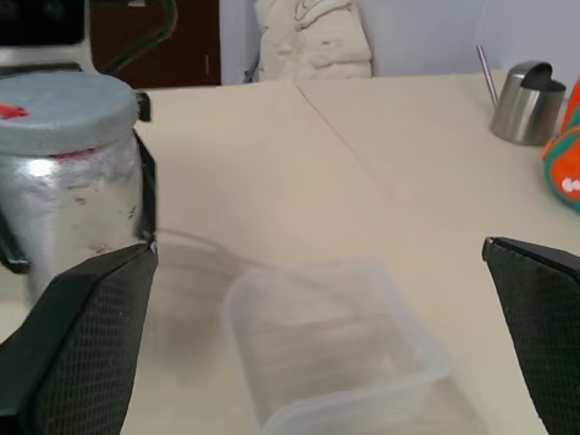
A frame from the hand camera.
Query: From the surface at (330, 361), how far is the surface at (290, 346)?
Result: About 27mm.
Query: Tell me how far it is between the surface at (285, 258) and the surface at (321, 5).
Result: Looks like 1077mm.
Query: distance camera the surface at (564, 229)
Result: Maybe 461mm.
Query: How far does the surface at (330, 361) lie from the point of view of this shot?
Result: It's 304mm away.
Query: Tell me the distance from the camera to the surface at (285, 258).
Result: I'd estimate 384mm.
Query: Tell me how far into the scene the surface at (321, 5) sits, measured from the camera.
Result: Estimated at 1278mm.
Query: If I'm looking through this camera, how far away is the surface at (82, 97)?
Result: That's 155mm.
Query: At what distance from the camera does the surface at (290, 346) appear?
Result: Close to 310mm.
